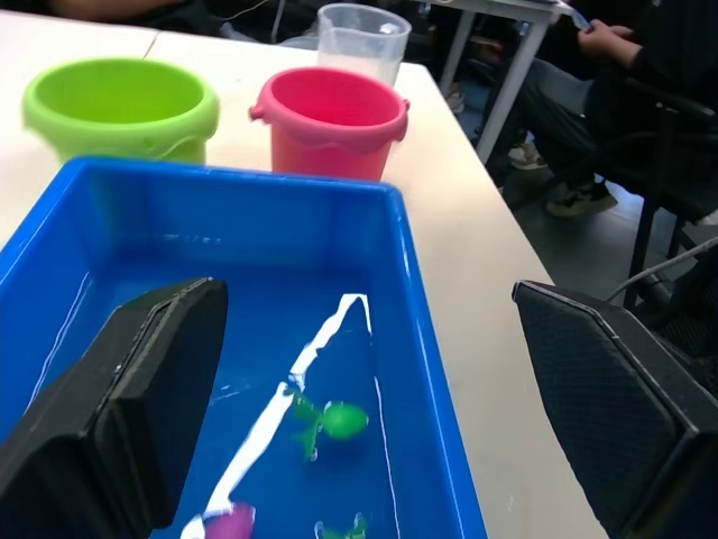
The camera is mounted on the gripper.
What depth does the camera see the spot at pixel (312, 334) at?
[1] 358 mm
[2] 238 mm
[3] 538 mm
2

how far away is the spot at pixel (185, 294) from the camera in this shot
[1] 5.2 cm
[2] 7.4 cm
2

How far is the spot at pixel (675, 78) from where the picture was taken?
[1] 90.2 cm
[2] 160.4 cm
1

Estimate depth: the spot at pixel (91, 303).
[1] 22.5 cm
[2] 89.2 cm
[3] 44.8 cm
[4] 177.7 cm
1

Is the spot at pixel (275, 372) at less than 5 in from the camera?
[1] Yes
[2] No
2

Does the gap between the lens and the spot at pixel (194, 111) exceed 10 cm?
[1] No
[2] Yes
2

